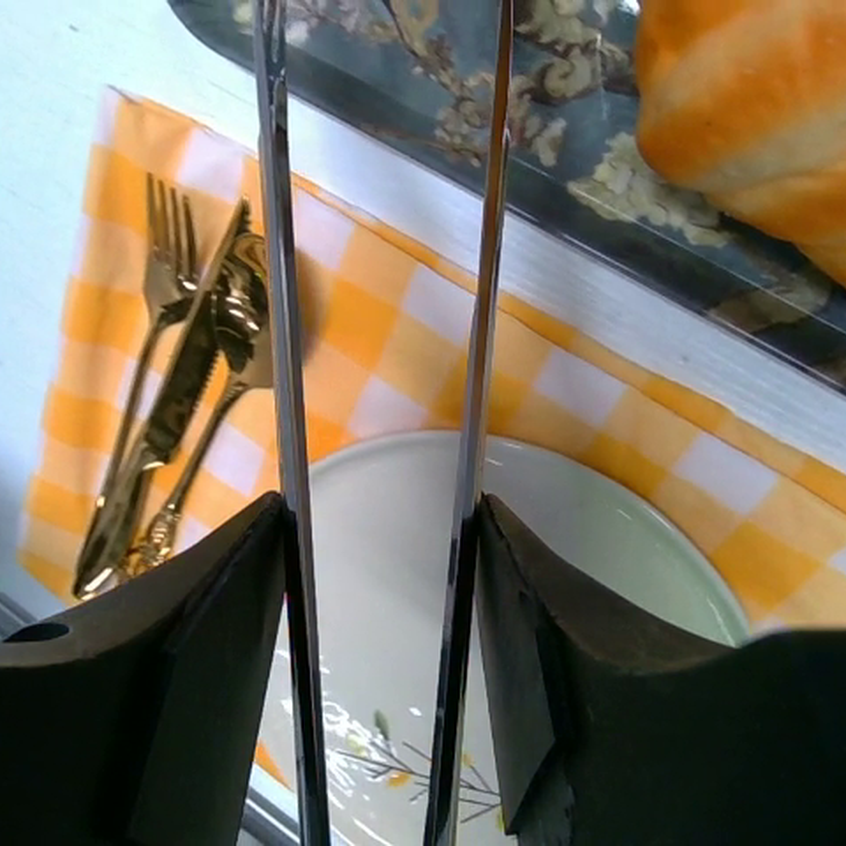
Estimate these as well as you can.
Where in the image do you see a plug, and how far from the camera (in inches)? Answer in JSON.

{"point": null, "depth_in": null}

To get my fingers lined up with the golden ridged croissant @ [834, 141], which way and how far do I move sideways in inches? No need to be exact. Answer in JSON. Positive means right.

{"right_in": 3}

